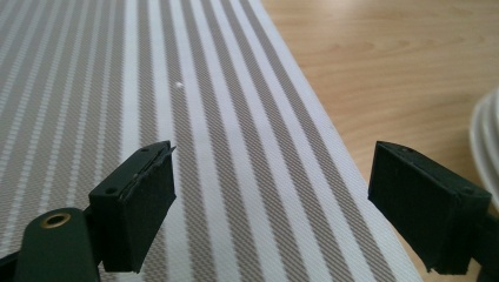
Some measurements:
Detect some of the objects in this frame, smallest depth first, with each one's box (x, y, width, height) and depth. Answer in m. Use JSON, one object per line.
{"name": "white plate", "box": [470, 95, 29, 113], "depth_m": 0.137}
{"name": "white plate", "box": [481, 93, 18, 84], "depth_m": 0.145}
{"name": "striped woven placemat", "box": [0, 0, 420, 281], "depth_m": 0.156}

